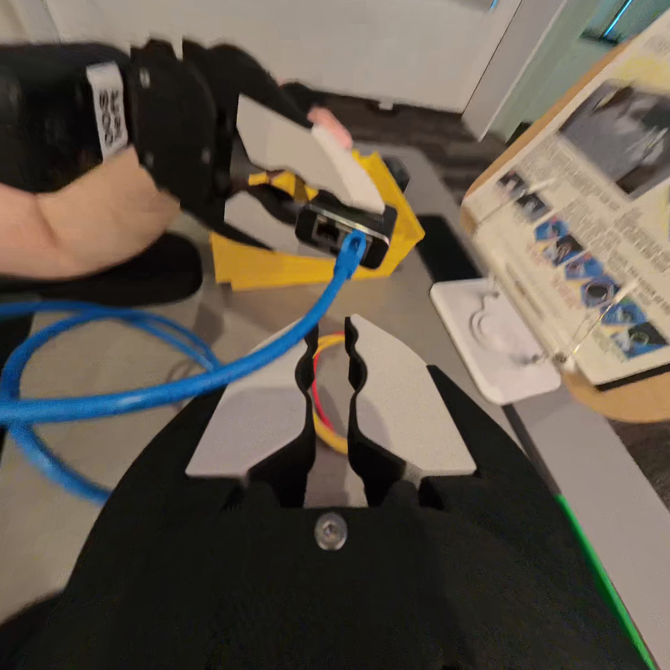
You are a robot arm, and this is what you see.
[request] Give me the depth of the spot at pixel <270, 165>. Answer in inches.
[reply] 6.3 inches
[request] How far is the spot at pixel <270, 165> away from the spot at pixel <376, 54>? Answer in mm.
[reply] 3137 millimeters
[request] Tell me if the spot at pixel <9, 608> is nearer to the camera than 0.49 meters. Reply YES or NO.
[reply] YES
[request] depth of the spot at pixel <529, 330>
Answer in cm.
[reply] 49.9 centimeters
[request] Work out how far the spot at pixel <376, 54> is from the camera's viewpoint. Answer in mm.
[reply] 2334 millimeters
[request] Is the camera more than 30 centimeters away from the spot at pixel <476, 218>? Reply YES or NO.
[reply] YES
